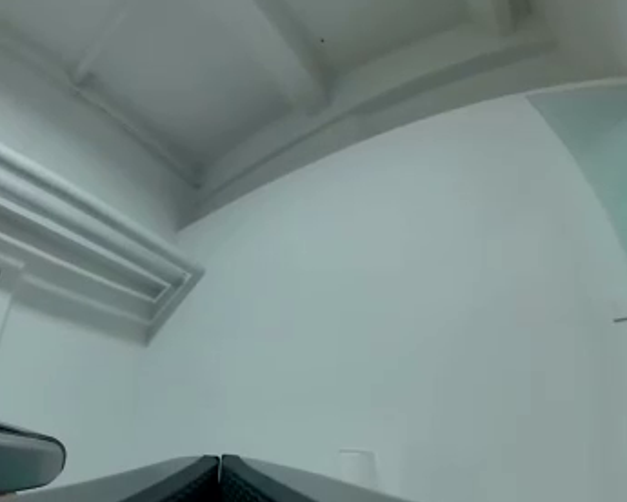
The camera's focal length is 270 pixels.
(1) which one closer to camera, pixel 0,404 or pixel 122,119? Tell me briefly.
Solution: Pixel 0,404, by the look of it.
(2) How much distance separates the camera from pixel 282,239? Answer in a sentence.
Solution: The depth is 1.44 metres.
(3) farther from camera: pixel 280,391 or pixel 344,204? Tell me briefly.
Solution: Looks like pixel 344,204.
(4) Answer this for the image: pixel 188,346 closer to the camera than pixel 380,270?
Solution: no
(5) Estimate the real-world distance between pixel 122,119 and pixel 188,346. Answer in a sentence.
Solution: It's about 1.88 metres.
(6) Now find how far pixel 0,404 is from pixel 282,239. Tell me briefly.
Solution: Around 1.68 metres.
